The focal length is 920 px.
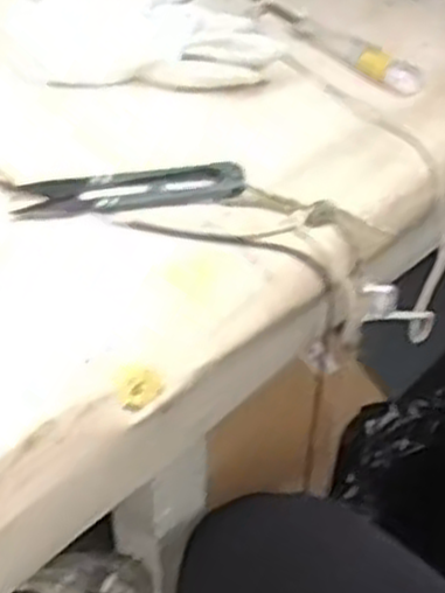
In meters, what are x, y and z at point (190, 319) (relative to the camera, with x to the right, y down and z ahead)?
(-0.013, 0.009, 0.378)

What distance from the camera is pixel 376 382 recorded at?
1207 mm

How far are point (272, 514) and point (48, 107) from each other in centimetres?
24.9

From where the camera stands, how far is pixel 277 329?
40.2 cm

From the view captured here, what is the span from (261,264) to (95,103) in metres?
0.150

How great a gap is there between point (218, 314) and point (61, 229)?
76mm

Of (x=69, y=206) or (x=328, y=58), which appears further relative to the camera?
(x=328, y=58)

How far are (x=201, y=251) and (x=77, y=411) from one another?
0.307 feet

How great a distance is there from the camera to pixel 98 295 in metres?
0.371

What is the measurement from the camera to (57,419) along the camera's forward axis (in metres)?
0.327

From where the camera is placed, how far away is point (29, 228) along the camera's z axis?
0.390m

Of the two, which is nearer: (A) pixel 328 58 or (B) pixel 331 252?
(B) pixel 331 252

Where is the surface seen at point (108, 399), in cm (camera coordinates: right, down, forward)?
(-4.2, 3.8, 33.8)

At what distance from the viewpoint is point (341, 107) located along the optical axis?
1.582 feet

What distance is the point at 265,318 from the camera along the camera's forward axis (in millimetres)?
394

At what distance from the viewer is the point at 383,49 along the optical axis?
49.9cm

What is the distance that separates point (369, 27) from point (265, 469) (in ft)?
2.273

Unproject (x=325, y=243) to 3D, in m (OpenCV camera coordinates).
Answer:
(0.045, -0.023, 0.400)

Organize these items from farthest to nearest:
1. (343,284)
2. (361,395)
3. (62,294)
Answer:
(361,395) > (343,284) > (62,294)

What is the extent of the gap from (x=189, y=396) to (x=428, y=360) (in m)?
1.296

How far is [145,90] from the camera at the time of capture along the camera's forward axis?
1.567ft

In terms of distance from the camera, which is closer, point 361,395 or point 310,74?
point 310,74

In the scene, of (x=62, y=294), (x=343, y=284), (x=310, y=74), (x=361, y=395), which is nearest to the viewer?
(x=62, y=294)
